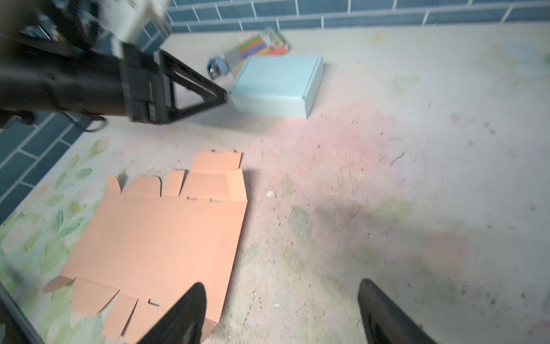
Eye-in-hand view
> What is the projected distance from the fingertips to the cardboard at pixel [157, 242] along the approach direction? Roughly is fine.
17 cm
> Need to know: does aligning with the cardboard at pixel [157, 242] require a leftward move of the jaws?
yes
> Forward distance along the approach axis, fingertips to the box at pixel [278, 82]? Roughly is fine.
32 cm
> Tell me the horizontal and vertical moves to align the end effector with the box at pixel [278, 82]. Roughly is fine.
0 cm right / 8 cm up
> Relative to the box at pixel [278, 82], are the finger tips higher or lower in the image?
lower
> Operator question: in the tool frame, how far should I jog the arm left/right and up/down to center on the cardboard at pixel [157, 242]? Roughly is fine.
19 cm left / 14 cm down
